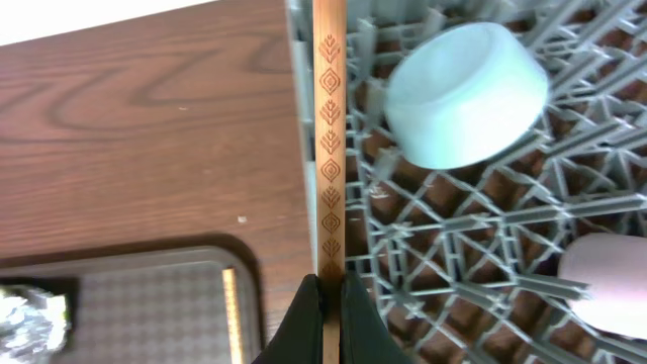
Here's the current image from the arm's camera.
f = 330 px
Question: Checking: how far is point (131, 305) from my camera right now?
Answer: Approximately 0.320 m.

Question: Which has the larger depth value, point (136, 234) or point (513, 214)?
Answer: Point (136, 234).

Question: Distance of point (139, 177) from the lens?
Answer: Approximately 0.347 m.

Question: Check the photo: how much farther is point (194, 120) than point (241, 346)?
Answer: Approximately 0.051 m.

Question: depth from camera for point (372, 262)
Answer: Approximately 0.291 m.

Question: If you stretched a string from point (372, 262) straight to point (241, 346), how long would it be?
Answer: Approximately 0.145 m.

